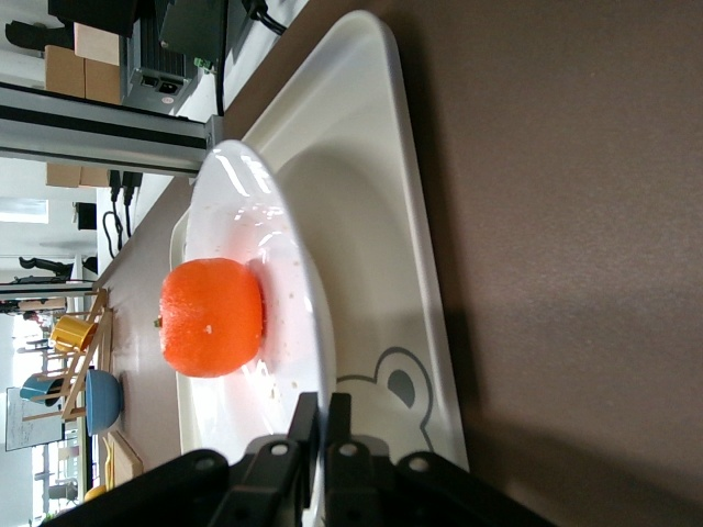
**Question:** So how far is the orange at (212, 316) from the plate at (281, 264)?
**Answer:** 1.9 in

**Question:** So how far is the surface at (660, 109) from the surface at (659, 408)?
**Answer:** 3.0 in

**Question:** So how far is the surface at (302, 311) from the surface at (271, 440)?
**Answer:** 3.6 in

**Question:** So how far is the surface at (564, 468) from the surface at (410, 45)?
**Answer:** 6.6 in

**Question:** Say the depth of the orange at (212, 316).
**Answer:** 8.9 in

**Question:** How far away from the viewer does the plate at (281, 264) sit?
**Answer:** 8.7 in

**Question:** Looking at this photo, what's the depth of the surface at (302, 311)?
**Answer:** 8.2 in

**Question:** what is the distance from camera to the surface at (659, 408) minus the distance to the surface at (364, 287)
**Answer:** -3.7 in

